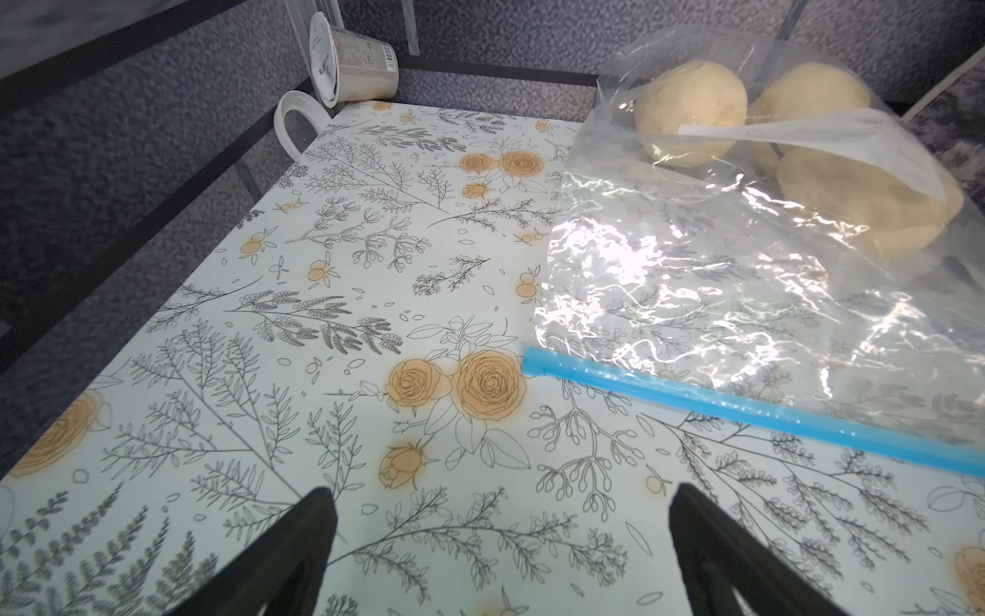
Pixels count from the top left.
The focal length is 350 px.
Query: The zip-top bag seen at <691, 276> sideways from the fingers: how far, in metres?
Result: Roughly 0.103m right.
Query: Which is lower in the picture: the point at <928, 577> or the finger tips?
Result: In the picture, the point at <928, 577> appears lower than the finger tips.
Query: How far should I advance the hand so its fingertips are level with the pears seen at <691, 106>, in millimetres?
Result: 231mm or so.
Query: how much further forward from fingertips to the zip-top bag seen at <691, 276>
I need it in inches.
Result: Around 4.3in to go.
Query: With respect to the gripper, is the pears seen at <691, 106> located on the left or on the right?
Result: Right, judging by the image.
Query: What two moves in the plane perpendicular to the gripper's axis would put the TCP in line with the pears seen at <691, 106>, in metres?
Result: It's 0.145m right and 0.096m up in the gripper's frame.
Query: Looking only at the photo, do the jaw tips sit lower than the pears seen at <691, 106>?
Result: Yes.
